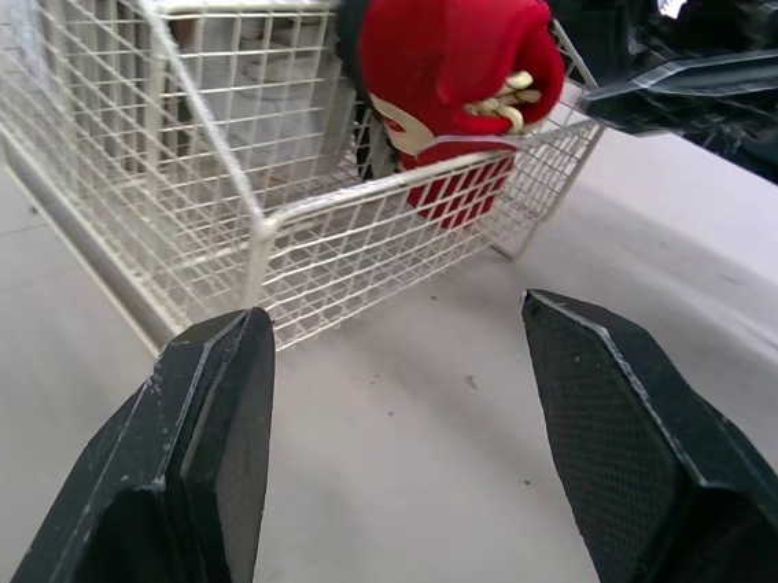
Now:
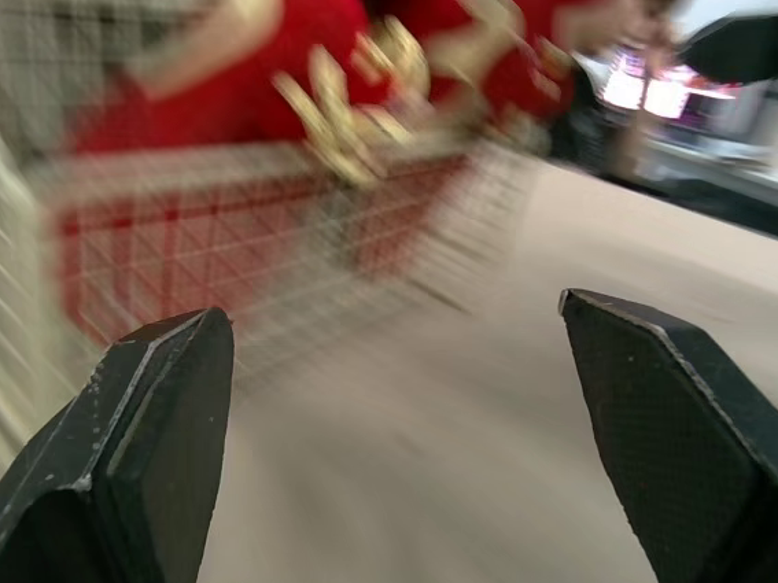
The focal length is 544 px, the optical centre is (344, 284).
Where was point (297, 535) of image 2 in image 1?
[390, 448]
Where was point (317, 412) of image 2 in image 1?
[400, 351]
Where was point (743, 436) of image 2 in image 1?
on the gripper
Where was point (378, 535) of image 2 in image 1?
[447, 455]
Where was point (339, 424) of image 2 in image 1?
[417, 364]
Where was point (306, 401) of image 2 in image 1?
[391, 341]
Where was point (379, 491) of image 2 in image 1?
[448, 422]
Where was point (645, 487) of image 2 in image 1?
on the gripper
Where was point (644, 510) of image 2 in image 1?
on the gripper
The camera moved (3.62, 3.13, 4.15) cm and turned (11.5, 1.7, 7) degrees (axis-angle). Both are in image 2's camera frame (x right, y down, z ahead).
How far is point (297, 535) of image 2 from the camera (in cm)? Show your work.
Same point in image 1: (390, 448)
Lens distortion: small
With the camera's turn undone = (390, 448) rotated by (-11.5, -1.7, -7) degrees = (405, 569)
Shift in x = 405 - 297 = 108 px
Pixels from centre = 405 - 344 = 61 px
Depth = (focal length · move right - pixels from centre · move ahead) / shift = (544 · 3.62 - 61 · 4.15) / 108 = (1969.28 - 253.15) / 108 = 1716.13 / 108 = 15.9 cm
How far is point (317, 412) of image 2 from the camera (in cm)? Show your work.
Same point in image 1: (400, 351)
Lens distortion: small
With the camera's turn undone = (400, 351) rotated by (-11.5, -1.7, -7) degrees = (401, 459)
Shift in x = 401 - 317 = 84 px
Pixels from centre = 401 - 344 = 57 px
Depth = (focal length · move right - pixels from centre · move ahead) / shift = (544 · 3.62 - 57 · 4.15) / 84 = (1969.28 - 236.55) / 84 = 1732.73 / 84 = 20.6 cm
